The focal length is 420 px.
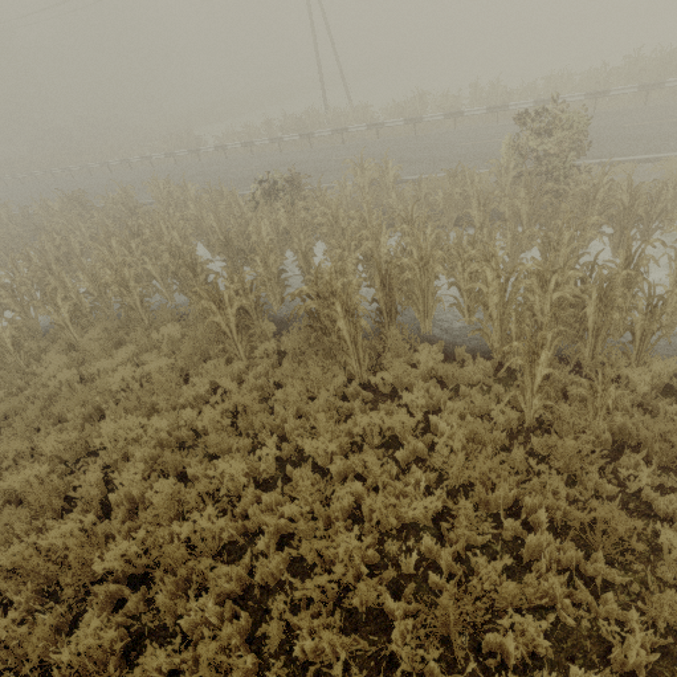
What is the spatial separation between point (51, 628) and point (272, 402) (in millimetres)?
3849

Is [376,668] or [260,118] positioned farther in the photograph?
[260,118]

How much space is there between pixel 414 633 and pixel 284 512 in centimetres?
206

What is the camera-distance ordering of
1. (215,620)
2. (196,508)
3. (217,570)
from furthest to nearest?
(196,508) → (217,570) → (215,620)

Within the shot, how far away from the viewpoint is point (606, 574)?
4.24 metres

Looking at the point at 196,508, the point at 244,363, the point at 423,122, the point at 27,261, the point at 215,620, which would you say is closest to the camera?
the point at 215,620

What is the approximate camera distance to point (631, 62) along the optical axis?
63.5ft

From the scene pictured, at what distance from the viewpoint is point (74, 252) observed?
1375 centimetres

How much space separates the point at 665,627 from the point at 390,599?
253 centimetres

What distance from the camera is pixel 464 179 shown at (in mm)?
11740

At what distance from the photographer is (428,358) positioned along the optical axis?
686cm

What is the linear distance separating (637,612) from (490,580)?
135cm

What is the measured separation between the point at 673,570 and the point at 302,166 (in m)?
19.6

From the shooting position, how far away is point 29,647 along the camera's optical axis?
4229 millimetres

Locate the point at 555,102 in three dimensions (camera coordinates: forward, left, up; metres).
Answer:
(10.62, -5.46, 5.92)

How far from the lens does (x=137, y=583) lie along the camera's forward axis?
5224 millimetres

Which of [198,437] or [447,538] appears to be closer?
[447,538]

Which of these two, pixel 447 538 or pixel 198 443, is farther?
pixel 198 443

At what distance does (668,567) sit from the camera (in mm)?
4266
